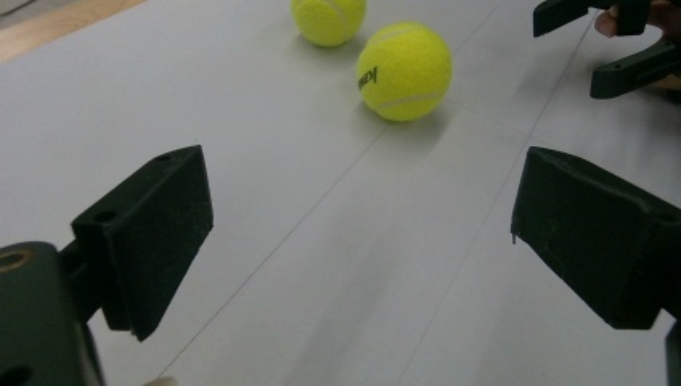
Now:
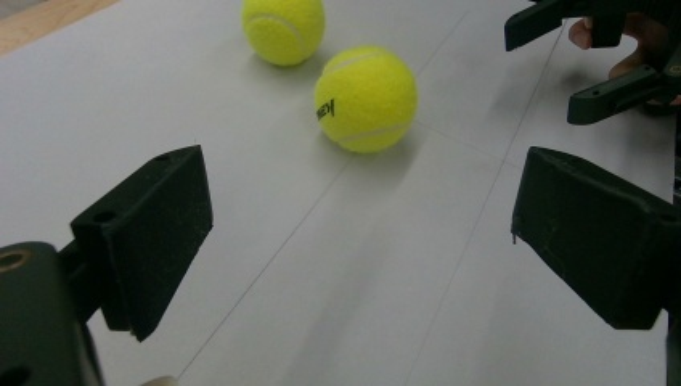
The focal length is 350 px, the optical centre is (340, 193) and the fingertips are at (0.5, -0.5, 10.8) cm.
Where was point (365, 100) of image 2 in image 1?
[406, 67]
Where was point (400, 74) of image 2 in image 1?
[438, 47]
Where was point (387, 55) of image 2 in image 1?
[427, 30]
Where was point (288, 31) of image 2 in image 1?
[333, 12]
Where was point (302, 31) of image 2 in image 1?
[346, 12]
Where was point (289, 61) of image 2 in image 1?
[331, 42]
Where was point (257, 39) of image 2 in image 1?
[304, 19]
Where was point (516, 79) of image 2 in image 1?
[543, 65]
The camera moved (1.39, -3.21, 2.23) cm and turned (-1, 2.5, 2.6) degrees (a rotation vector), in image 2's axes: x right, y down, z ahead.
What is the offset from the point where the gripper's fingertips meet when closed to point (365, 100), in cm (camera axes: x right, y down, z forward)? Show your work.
Match in image 1: (406, 67)
Lens distortion: small
Without the rotation = (406, 67) rotated by (1, -2.5, -2.6) degrees = (385, 58)
Disparity in y = 58 - 100 = -42 px
Pixels from centre = 58 - 193 = -135 px
Depth = (focal length * move down - pixels from centre * move ahead) / disparity = (350 * (-3.21) - (-135) * 2.23) / (-42) = (-1123.5 - (-301.05)) / (-42) = -822.45 / (-42) = 19.6 cm
Right of the camera = (x - centre x) * depth / focal length = (365 - 340) * 19.6 / 350 = 1.4 cm
Down from the camera = (y - centre y) * depth / focal length = (100 - 193) * 19.6 / 350 = -5.2 cm
From the fingertips = (right, down, depth) - fingertips = (1.4, -5.2, 19.6) - (0.5, -0.5, 10.8) = (0.9, -4.7, 8.8) cm
If I closed now, would that point be between the fingertips? no
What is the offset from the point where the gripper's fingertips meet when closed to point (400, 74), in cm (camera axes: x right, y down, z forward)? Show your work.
Match in image 1: (438, 47)
Lens distortion: small
Without the rotation = (438, 47) rotated by (1, -2.5, -2.6) degrees = (416, 37)
Disparity in y = 37 - 74 = -37 px
Pixels from centre = 37 - 193 = -156 px
Depth = (focal length * move down - pixels from centre * move ahead) / disparity = (350 * (-3.21) - (-156) * 2.23) / (-37) = (-1123.5 - (-347.88)) / (-37) = -775.62 / (-37) = 21.0 cm
Right of the camera = (x - centre x) * depth / focal length = (400 - 340) * 21.0 / 350 = 3.6 cm
Down from the camera = (y - centre y) * depth / focal length = (74 - 193) * 21.0 / 350 = -7.1 cm
From the fingertips = (right, down, depth) - fingertips = (3.6, -7.1, 21.0) - (0.5, -0.5, 10.8) = (3.1, -6.6, 10.2) cm
If I closed now, would that point be between the fingertips? no
